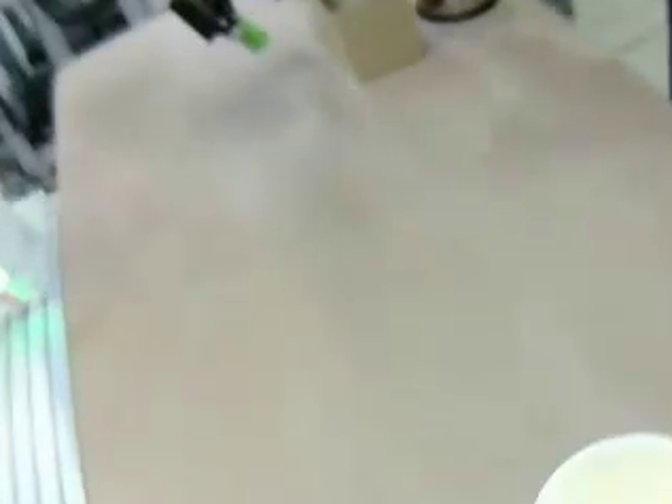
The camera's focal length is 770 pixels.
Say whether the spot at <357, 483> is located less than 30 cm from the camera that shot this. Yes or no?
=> No.
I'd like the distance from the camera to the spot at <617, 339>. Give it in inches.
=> 20.3 in.
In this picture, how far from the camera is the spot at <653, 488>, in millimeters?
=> 309 mm.
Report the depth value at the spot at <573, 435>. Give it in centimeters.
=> 47.5 cm.
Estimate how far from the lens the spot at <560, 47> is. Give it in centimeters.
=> 77.6 cm.
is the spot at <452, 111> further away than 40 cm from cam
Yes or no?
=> Yes.
